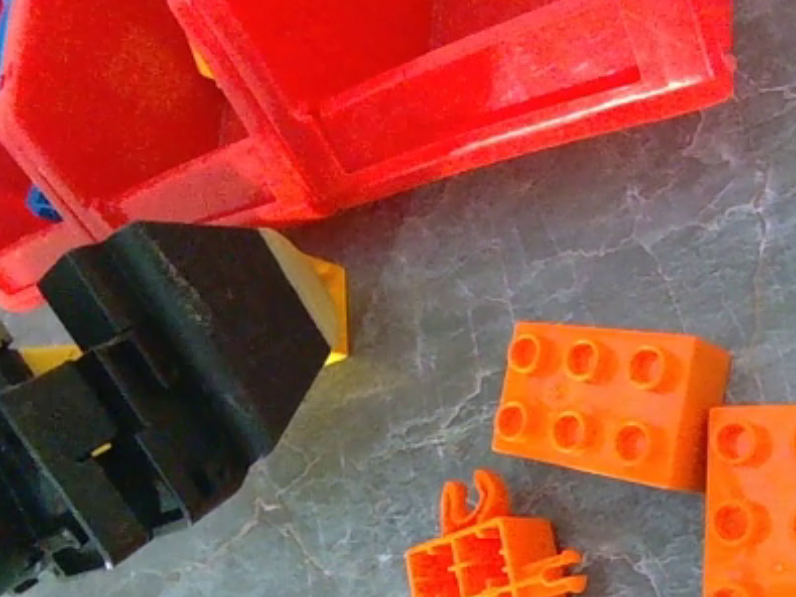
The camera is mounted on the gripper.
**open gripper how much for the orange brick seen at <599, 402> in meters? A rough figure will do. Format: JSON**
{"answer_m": 0.03}

